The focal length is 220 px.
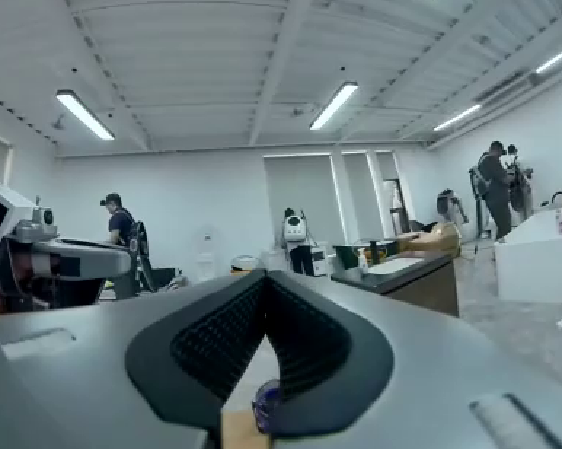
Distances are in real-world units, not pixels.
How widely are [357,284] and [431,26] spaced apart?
256.2 cm

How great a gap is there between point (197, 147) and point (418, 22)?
139.58 inches

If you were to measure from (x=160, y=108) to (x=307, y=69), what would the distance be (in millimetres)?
1966

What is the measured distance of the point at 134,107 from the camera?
2189 millimetres

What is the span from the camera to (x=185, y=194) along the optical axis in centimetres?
344.4

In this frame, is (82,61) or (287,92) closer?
(82,61)

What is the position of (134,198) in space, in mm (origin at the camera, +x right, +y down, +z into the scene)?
(-2393, -308, 3201)

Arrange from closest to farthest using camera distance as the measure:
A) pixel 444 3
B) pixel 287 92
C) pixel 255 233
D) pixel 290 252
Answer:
pixel 444 3 < pixel 287 92 < pixel 290 252 < pixel 255 233

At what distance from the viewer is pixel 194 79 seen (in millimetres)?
1928

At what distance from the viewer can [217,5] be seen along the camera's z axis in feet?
3.515

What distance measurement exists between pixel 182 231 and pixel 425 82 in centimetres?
445.3

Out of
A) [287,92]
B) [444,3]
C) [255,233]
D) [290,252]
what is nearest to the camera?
[444,3]

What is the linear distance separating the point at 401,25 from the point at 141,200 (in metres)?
4.241

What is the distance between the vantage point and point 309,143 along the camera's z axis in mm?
3934

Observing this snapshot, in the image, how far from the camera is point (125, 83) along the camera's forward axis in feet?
5.710

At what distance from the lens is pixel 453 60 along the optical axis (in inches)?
76.44

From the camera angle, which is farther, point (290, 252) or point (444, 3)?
point (290, 252)

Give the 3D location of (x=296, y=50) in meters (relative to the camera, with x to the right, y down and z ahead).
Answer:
(0.168, -1.689, 1.709)

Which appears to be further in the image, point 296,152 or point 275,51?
point 296,152

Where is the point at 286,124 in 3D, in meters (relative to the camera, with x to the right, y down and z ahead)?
(0.095, -1.673, 3.437)

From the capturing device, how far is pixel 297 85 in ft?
7.657

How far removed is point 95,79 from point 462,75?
4835 mm

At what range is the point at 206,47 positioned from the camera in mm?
1497
